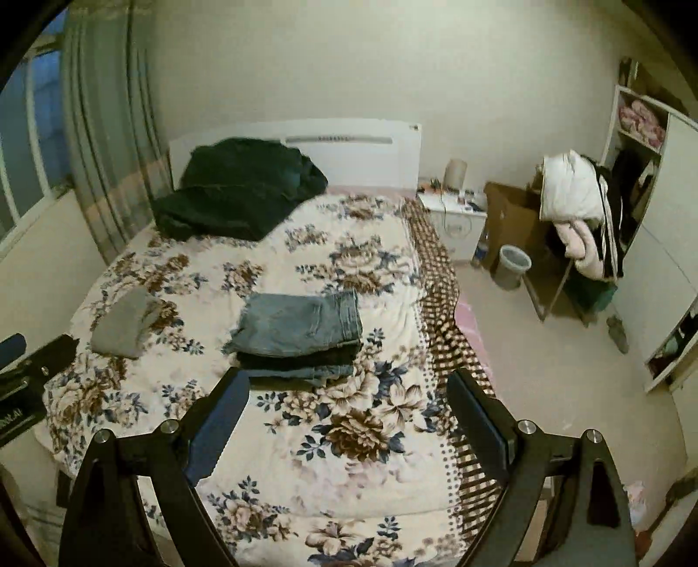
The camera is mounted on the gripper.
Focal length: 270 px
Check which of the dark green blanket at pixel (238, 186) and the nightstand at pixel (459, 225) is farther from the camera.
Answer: The farther one is the nightstand.
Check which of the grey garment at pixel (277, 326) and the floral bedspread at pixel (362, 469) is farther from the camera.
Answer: The farther one is the grey garment.
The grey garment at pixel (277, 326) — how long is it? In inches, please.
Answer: 11.3in, roughly.
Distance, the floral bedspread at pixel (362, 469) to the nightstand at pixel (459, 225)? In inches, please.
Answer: It comes to 60.2in.
